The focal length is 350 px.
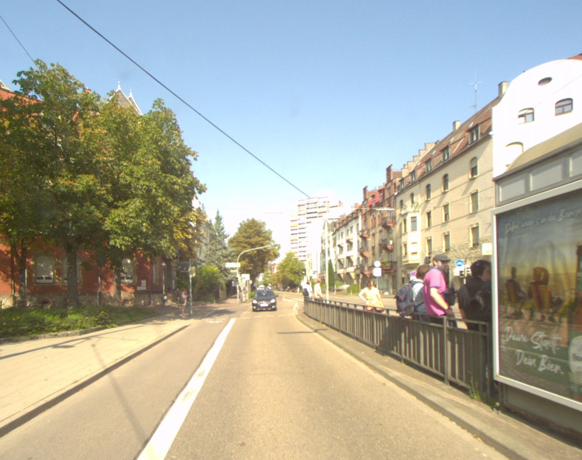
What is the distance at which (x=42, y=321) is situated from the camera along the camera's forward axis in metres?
9.20

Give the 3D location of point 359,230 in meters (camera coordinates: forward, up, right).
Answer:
(76.37, -0.59, 13.54)

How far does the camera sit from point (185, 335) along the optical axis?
12143 millimetres

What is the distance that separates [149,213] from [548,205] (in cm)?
1662

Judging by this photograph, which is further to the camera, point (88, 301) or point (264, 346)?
point (88, 301)

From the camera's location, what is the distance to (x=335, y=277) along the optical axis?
7651 cm

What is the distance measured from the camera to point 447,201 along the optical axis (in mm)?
43582

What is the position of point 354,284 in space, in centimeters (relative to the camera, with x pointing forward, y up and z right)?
(7063, -1116, 1192)

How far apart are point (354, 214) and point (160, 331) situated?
69222 millimetres

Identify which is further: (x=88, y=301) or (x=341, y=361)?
(x=88, y=301)

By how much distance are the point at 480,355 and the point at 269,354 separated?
542cm

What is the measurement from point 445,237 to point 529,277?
4277 centimetres

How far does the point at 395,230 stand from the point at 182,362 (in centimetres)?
5298

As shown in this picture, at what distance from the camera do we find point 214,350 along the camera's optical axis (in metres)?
8.93

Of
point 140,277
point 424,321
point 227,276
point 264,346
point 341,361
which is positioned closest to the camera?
point 424,321

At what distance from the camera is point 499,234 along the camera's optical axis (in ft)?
13.2

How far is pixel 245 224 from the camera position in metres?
54.6

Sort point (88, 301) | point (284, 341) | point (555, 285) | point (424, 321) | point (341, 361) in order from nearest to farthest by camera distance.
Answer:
point (555, 285)
point (424, 321)
point (341, 361)
point (284, 341)
point (88, 301)

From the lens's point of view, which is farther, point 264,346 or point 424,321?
point 264,346

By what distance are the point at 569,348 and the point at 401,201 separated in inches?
2152

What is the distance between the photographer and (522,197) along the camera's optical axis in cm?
380

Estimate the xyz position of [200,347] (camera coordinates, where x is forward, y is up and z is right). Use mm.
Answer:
(9597, -3443, -2703)

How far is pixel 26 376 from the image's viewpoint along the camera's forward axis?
18.4 feet
